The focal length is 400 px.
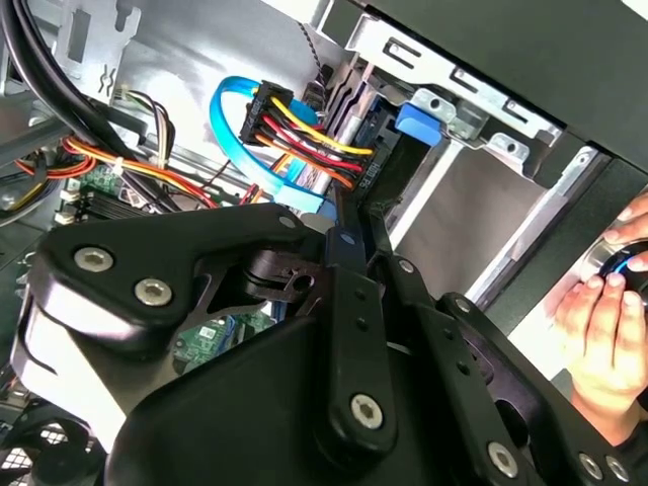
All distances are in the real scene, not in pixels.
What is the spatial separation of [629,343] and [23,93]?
46.0 cm

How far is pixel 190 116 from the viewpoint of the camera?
29.7 cm

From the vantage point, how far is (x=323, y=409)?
0.064 meters

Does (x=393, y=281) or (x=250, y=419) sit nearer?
(x=250, y=419)

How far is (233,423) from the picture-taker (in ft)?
0.198

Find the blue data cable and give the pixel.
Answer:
(219,117)

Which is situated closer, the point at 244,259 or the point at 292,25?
the point at 244,259

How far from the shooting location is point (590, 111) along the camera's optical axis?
0.439ft

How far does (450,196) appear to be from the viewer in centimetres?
27.0

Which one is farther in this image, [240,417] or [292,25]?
[292,25]

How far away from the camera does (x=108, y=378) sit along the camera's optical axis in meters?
0.064

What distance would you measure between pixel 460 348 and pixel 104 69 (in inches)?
9.31

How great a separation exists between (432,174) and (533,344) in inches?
13.69

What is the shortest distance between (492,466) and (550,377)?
466 mm

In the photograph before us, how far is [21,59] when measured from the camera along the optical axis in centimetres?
15.8

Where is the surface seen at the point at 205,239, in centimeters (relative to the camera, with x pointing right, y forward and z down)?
(-2.6, 8.8, 0.0)

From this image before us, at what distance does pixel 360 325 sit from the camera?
8.5 cm

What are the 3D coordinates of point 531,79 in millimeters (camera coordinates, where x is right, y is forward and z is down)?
(67, 128, -52)
